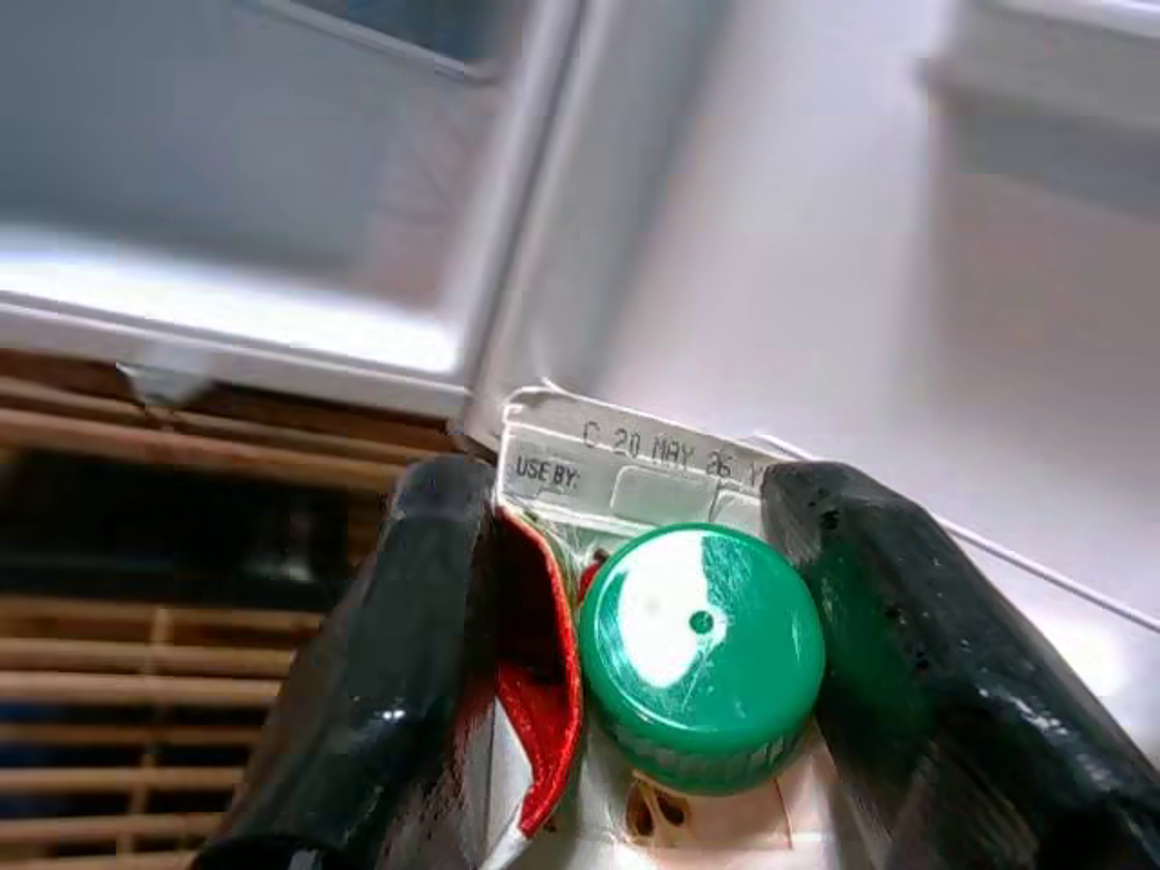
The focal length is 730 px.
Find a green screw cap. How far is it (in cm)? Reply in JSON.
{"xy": [698, 657], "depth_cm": 7.6}
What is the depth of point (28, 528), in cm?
47.3
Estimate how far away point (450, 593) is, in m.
0.07
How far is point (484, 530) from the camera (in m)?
0.08
